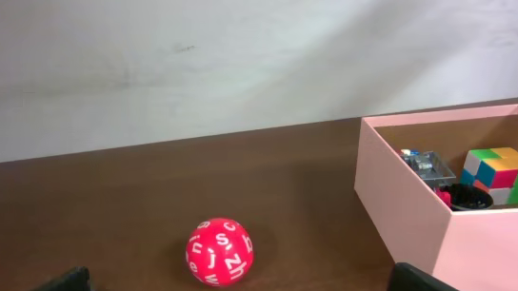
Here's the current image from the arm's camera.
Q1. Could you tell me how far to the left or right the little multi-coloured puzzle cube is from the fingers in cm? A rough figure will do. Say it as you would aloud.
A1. twenty-eight centimetres right

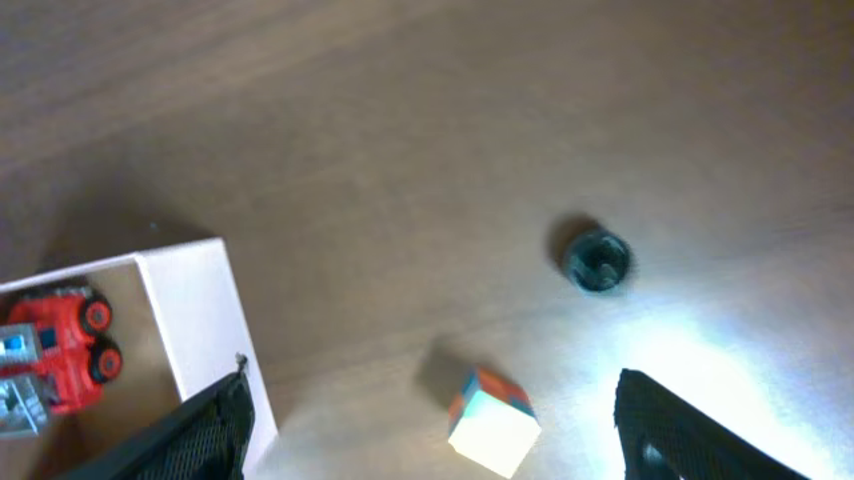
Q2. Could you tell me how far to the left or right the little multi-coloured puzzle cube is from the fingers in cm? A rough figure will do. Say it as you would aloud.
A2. five centimetres right

